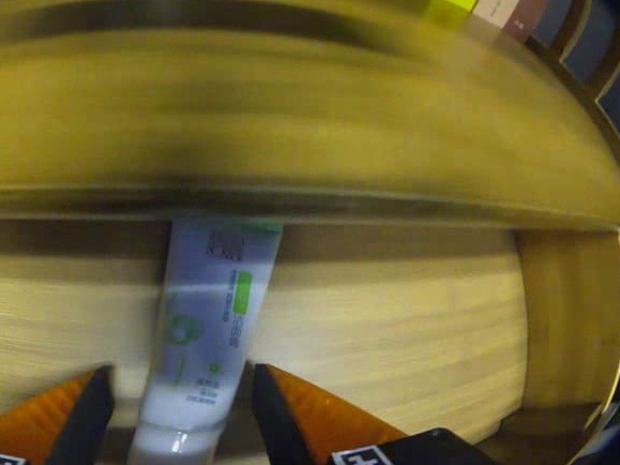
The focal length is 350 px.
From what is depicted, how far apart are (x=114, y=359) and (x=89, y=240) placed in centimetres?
6.4

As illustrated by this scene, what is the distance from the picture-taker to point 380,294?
0.592 feet

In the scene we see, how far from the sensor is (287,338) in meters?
0.157

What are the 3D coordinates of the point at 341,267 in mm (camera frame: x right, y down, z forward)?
(16, 19, 176)

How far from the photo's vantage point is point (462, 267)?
0.205 m

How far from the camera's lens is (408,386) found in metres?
0.176

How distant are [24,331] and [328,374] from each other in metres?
0.147

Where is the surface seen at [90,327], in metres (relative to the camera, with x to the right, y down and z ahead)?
(-0.092, 0.049, 0.125)

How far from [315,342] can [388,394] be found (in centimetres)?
6.0

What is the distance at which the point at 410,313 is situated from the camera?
0.185 meters

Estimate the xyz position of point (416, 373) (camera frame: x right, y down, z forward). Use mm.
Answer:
(67, 87, 180)

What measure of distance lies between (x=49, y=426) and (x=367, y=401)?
150mm

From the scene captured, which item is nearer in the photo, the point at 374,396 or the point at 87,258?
the point at 87,258

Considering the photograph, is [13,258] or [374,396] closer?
[13,258]

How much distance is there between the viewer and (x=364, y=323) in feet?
0.569

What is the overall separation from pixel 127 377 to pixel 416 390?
15.5cm

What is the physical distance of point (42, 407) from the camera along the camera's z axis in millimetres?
73

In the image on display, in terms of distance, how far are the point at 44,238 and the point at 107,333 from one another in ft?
0.196

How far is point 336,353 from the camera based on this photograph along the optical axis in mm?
165

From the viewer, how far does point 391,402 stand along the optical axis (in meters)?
0.171

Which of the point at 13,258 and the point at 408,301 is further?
the point at 408,301
